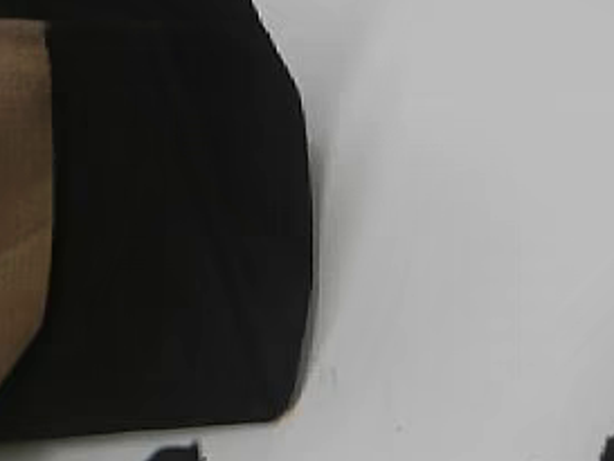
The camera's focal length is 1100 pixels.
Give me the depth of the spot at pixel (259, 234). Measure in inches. 17.2in
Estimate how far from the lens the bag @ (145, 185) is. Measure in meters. 0.383m
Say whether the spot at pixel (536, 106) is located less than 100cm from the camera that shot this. yes
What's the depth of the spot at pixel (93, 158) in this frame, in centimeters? 37.8cm
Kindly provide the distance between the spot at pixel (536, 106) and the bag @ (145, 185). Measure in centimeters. 24.6cm
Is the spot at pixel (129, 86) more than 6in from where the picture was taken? yes
